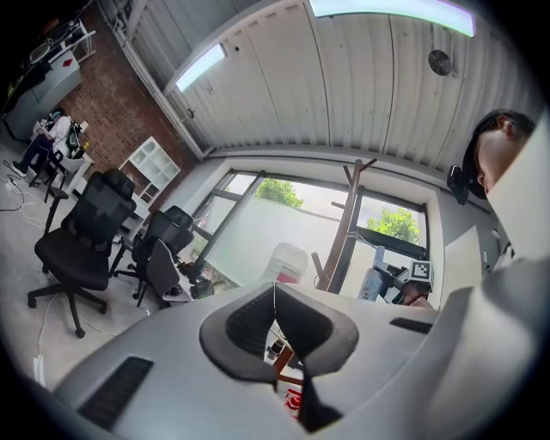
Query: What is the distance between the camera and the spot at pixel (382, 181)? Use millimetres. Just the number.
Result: 1361
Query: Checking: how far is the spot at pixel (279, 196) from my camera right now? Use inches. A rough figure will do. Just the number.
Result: 83
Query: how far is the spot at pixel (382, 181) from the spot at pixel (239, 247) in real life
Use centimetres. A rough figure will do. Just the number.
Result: 214
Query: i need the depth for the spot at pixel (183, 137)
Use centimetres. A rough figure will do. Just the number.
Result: 253
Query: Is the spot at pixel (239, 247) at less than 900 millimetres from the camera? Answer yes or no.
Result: no
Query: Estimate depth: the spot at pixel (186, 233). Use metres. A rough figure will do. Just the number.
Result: 1.30
